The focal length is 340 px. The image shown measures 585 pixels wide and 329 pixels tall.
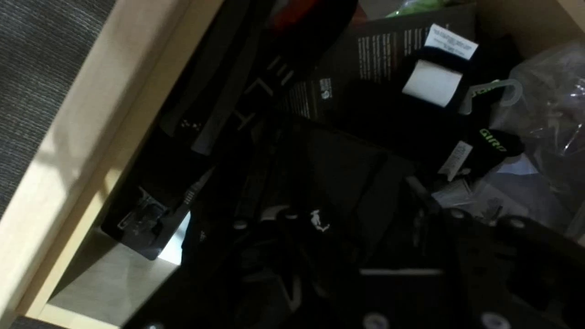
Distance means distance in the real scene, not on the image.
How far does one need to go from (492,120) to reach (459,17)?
8.5 cm

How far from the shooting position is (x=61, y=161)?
14.4 cm

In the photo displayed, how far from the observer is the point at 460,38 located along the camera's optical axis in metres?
0.213

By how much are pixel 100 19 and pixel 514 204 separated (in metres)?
0.800

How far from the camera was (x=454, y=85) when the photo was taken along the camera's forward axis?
21.9cm

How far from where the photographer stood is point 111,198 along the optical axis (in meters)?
0.212

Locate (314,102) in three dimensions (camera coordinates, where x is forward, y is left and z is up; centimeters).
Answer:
(23.4, -1.4, 4.5)

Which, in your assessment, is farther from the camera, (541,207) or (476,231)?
(541,207)

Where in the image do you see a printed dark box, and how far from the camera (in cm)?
[379, 50], 22.1 cm

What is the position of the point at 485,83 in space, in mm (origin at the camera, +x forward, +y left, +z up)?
(252, -144, 62)

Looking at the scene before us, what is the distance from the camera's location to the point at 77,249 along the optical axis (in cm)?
19.2

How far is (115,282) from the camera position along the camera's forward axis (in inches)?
9.19

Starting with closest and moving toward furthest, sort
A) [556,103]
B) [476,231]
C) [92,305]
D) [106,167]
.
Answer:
[476,231]
[106,167]
[92,305]
[556,103]

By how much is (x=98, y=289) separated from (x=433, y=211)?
213 millimetres

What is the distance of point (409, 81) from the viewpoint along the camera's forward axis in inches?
8.50

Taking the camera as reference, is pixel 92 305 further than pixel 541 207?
No

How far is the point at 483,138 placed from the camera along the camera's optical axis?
0.268 m

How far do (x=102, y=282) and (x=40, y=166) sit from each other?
0.118 meters

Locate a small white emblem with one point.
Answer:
(317, 220)
